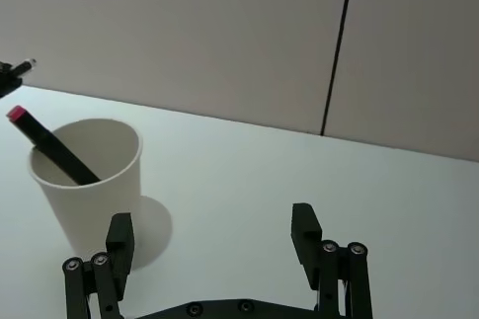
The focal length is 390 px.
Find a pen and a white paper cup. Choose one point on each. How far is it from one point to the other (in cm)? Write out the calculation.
Pen: pixel (0, 78), depth ≈ 16.1 cm
White paper cup: pixel (108, 144), depth ≈ 35.3 cm
Offset in the image plane ≈ 4.7 cm
Depth offset = 35.3 − 16.1 = 19.2 cm
Total distance = √(offset in the image plane² + depth offset²) = √(4.7² + 19.2²) = 19.8 cm
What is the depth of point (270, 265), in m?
0.35
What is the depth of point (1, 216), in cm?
40.5
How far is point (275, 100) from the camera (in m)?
0.50
